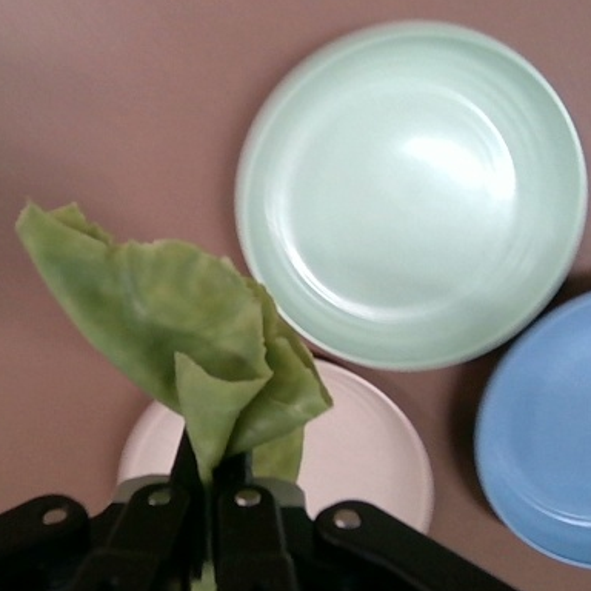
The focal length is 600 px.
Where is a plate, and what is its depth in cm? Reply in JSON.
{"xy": [410, 199], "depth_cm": 35.8}
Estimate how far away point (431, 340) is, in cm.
36.5
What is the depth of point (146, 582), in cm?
8.7
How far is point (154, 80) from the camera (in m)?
0.350
